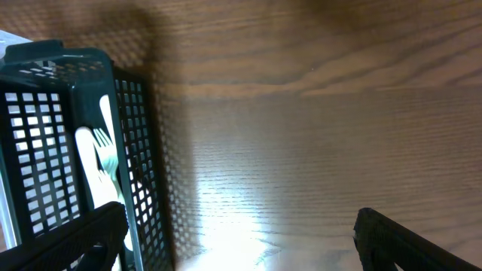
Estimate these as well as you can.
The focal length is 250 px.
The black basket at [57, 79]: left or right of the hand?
Left!
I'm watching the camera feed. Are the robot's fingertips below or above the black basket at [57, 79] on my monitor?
The robot's fingertips appear below the black basket at [57, 79] in the frame.
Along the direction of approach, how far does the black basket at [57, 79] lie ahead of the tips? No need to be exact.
Close to 19 centimetres.
